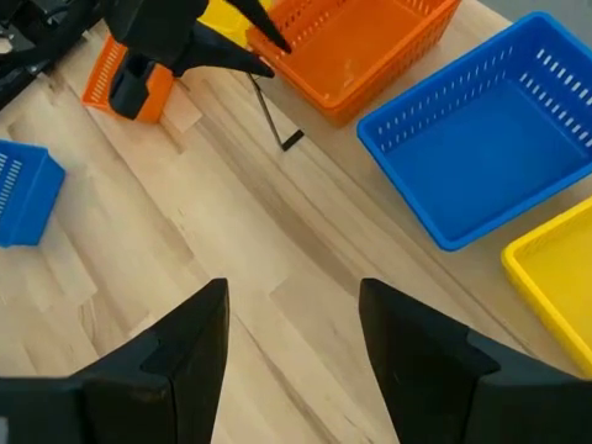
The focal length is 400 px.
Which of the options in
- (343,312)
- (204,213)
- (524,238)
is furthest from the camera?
(204,213)

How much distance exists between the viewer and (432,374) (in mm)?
73

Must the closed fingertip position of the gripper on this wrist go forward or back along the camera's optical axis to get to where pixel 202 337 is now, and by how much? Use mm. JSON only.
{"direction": "back", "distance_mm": 38}

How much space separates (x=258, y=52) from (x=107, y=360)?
0.343 meters

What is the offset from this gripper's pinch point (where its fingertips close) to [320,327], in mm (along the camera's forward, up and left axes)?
(366, -104, -26)

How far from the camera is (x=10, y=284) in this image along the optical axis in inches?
22.51

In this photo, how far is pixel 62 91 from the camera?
660mm

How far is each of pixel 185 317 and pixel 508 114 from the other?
34.3 centimetres

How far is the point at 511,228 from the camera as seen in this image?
323mm

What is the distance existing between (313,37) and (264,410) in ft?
1.329

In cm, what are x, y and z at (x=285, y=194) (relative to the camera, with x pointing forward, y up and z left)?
(53.0, 3.6, 1.5)

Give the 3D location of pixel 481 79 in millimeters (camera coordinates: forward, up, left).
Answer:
(330, 112, -146)

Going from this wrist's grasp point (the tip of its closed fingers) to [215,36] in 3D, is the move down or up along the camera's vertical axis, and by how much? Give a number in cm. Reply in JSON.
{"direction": "up", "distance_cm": 15.5}

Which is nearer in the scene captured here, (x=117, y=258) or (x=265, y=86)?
(x=265, y=86)

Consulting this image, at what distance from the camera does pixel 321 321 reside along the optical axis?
47.7cm

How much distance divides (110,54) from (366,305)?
2.176ft

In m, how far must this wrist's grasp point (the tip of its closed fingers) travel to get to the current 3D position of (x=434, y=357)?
0.044

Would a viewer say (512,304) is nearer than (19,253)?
Yes

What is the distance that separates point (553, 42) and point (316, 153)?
28.6cm

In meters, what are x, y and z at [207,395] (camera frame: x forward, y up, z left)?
(0.078, -0.034, 0.017)

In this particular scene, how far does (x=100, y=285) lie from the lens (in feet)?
1.781

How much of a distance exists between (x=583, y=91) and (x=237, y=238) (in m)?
0.376

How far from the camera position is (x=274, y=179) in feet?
1.767

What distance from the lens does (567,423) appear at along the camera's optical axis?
47mm

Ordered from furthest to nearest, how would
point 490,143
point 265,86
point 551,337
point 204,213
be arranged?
point 204,213 > point 265,86 > point 490,143 > point 551,337

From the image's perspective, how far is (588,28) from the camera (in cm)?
136.5
